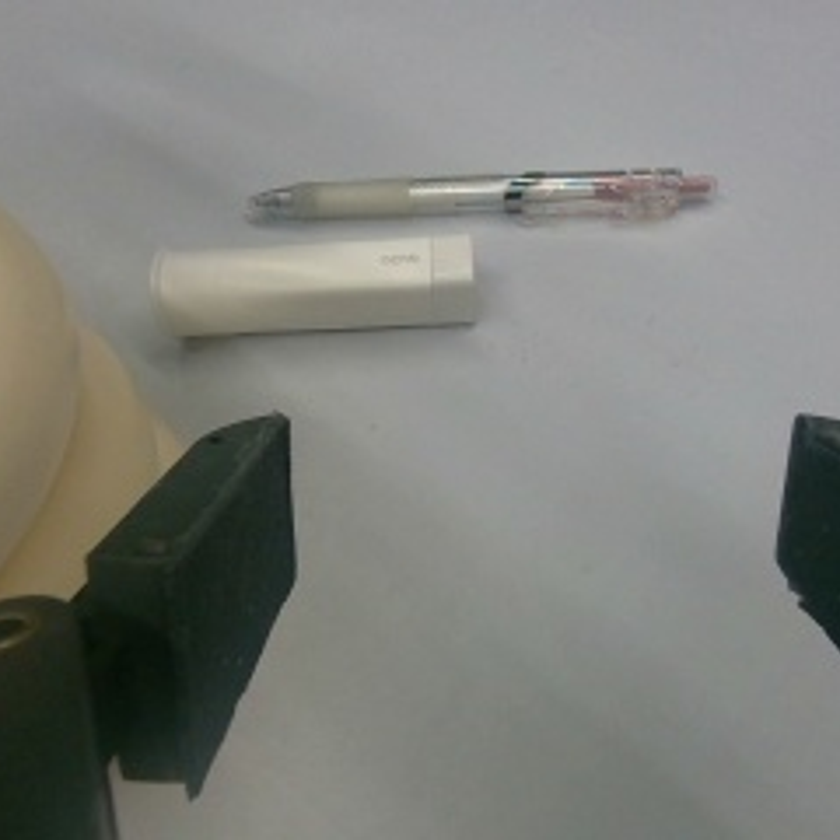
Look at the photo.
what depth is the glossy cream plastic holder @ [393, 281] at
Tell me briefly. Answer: Looks like 206 mm.
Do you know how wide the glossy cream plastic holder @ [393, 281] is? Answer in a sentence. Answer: I'd say 22 mm.
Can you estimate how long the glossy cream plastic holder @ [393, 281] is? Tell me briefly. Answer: Roughly 87 mm.
